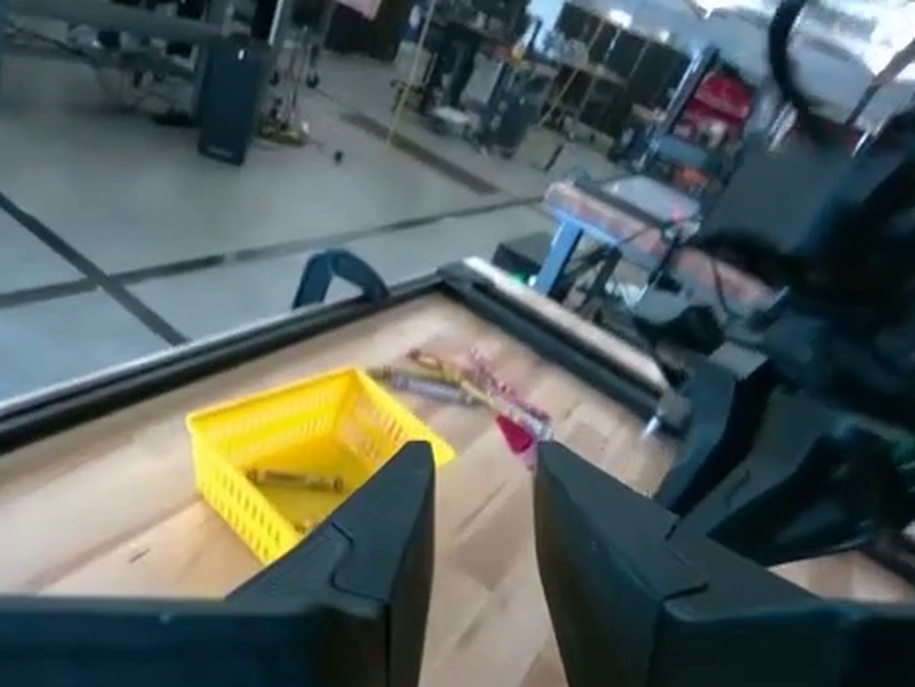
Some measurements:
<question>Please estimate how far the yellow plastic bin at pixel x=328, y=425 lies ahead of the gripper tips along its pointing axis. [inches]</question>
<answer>14.1</answer>
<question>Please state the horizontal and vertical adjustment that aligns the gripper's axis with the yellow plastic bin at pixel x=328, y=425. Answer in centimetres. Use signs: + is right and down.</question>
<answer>(-9.1, 16.3)</answer>
